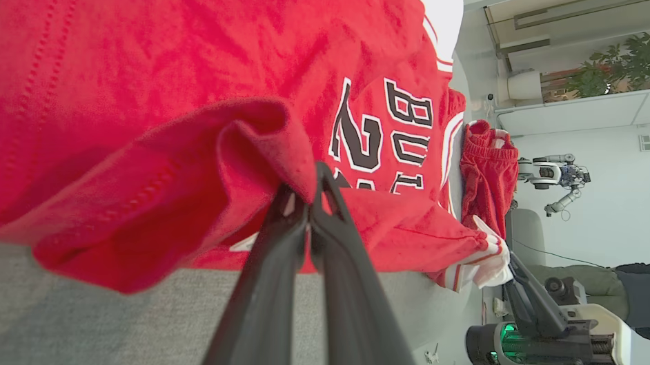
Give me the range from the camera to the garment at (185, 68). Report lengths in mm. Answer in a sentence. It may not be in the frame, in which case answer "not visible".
In camera coordinates, the garment at (185, 68) has a depth of 110 mm.
